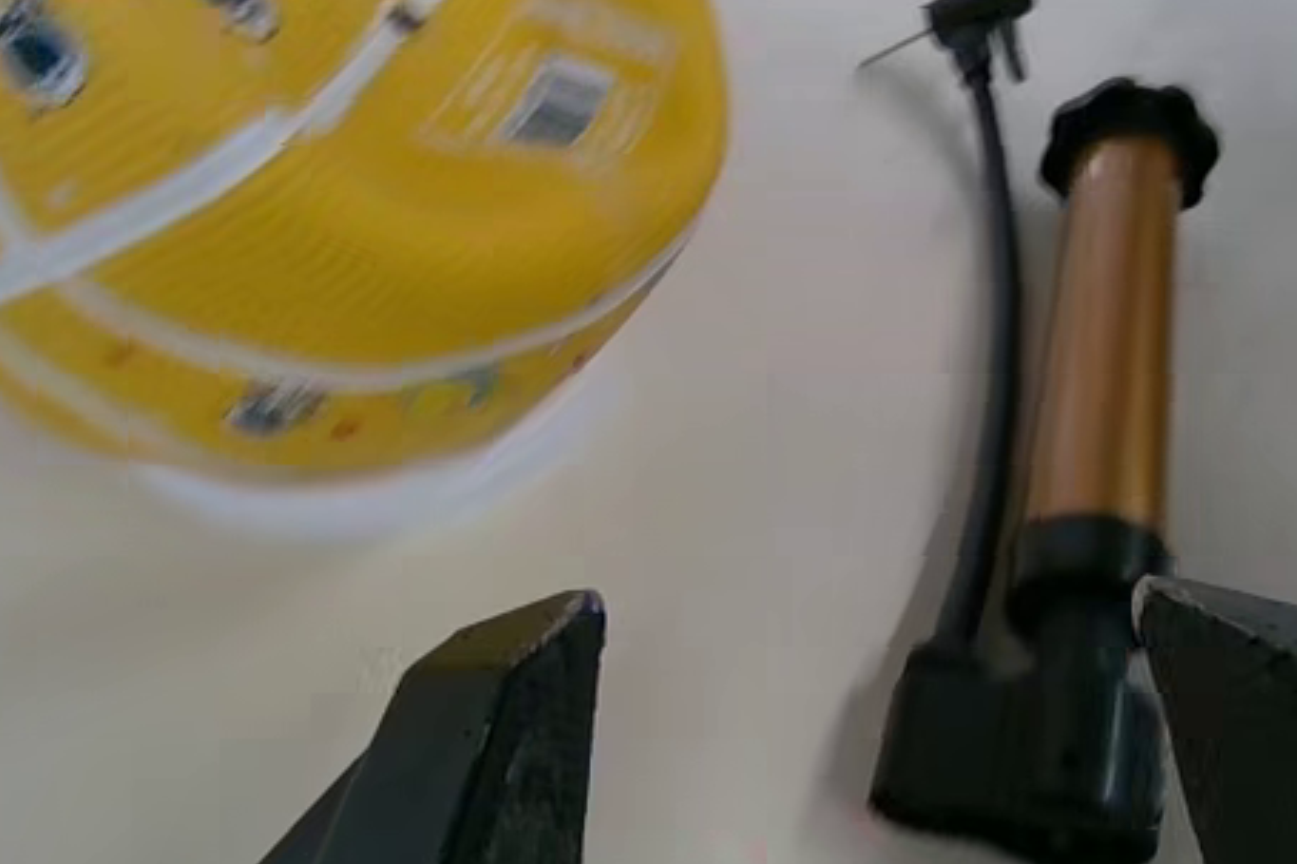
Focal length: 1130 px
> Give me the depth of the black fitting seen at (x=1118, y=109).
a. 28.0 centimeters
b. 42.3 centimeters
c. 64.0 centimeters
a
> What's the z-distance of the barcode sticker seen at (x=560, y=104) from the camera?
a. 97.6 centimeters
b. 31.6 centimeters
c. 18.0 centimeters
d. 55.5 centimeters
c
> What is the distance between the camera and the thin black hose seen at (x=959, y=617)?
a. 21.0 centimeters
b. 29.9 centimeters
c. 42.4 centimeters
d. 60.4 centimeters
a
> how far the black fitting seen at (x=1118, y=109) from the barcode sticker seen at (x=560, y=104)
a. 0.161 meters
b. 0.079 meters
a
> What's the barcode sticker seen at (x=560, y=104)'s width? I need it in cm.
1.1 centimeters
